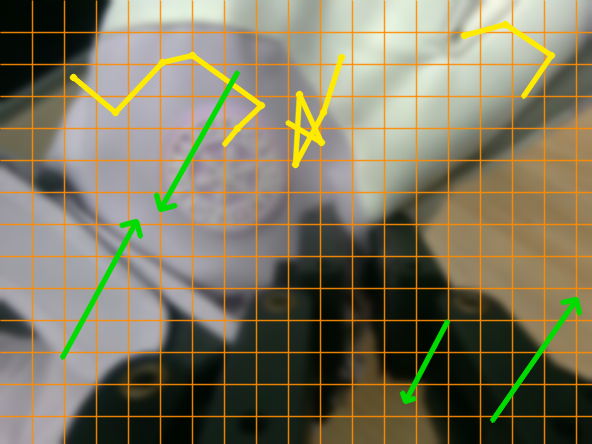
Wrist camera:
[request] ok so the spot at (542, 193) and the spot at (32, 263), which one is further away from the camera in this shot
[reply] The spot at (542, 193).
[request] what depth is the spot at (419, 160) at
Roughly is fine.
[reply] Roughly 0.09 meters from the viewpoint.
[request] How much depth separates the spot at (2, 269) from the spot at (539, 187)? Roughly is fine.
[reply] Roughly 0.18 meters farther from the camera.
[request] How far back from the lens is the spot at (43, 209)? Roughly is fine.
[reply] Around 0.11 meters.
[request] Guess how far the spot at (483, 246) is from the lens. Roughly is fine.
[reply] Close to 0.27 meters.
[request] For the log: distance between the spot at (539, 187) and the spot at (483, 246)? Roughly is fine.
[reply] About 0.07 meters, straight-line.
